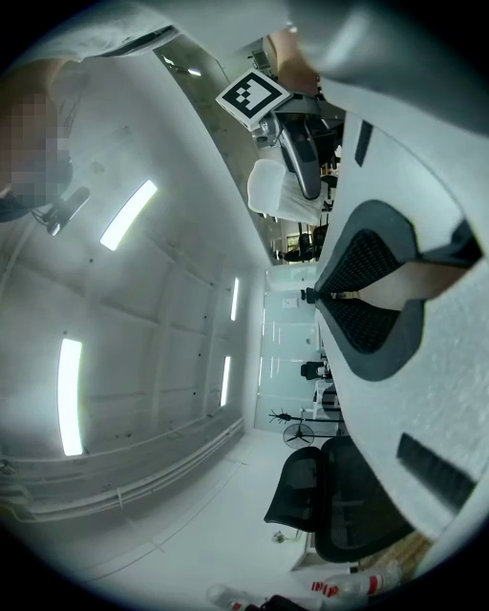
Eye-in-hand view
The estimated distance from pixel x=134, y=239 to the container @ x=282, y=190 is 3.05 m.
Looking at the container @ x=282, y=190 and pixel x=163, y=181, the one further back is pixel x=163, y=181.
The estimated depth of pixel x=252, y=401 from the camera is 3.68 m.
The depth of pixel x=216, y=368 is 4.06 m.
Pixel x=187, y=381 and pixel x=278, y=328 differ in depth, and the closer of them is pixel x=187, y=381.
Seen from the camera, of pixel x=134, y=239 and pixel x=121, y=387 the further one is pixel x=134, y=239.
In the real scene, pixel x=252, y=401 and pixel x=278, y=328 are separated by 2.28 m, point to point.
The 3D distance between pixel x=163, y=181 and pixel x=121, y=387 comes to 4.10 m.
